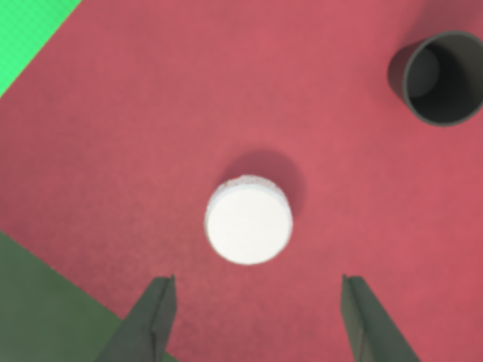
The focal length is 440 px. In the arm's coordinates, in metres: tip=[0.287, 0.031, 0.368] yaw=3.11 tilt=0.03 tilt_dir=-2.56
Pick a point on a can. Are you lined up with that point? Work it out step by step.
Can: pixel (248, 220)
Where the gripper would land: (252, 135)
Offset right in the picture ≈ -0.005 m
Offset up in the picture ≈ -0.075 m
Picture right, in the arm's axes = (cos(yaw), sin(yaw)) = (cos(3.11), sin(3.11)) = (-1.000, 0.032)
Picture up, in the arm's axes = (-sin(yaw), cos(yaw)) = (-0.032, -1.000)
Move = offset right × picture right + offset up × picture up = -0.005 × (-1.000, 0.032) + (-0.075) × (-0.032, -1.000) = (0.007, 0.075) m
New position = tip + move = (0.287, 0.031) + (0.007, 0.075) = (0.294, 0.106) m
Distance to move = √(0.007² + 0.075²) = 0.075 m
Lined up (within 0.02 m)? 0.075 ≥ 0.02, so no
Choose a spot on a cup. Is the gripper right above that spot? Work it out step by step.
Cup: pixel (443, 77)
Where the gripper would land: (252, 135)
Offset right in the picture ≈ 0.177 m
Offset up in the picture ≈ 0.059 m
Picture right, in the arm's axes = (cos(yaw), sin(yaw)) = (cos(3.11), sin(3.11)) = (-1.000, 0.032)
Picture up, in the arm's axes = (-sin(yaw), cos(yaw)) = (-0.032, -1.000)
Move = offset right × picture right + offset up × picture up = 0.177 × (-1.000, 0.032) + 0.059 × (-0.032, -1.000) = (-0.179, -0.053) m
New position = tip + move = (0.287, 0.031) + (-0.179, -0.053) = (0.108, -0.022) m
Distance to move = √((-0.179)² + (-0.053)²) = 0.187 m
Lined up (within 0.02 m)? 0.187 ≥ 0.02, so no
